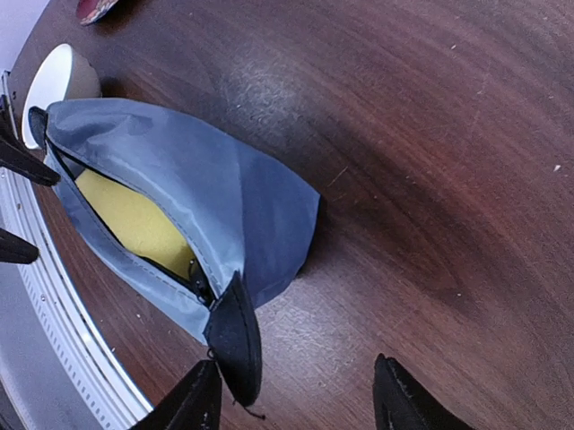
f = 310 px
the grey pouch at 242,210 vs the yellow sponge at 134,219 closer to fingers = The grey pouch
